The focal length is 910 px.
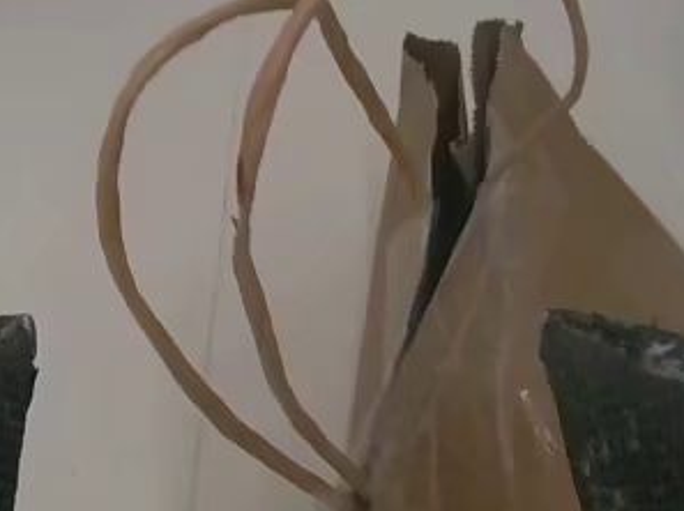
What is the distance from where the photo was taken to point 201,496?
32.3cm

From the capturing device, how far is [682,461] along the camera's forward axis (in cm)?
7.9

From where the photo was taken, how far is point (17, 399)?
9.3 centimetres

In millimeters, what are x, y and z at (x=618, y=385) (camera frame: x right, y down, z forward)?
(26, 12, 91)

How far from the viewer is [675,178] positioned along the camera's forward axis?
1.160 ft

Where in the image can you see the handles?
[252,150]

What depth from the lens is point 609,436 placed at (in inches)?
3.63

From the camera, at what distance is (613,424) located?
0.09 metres

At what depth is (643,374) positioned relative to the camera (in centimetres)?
8.6

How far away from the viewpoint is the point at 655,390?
0.277ft
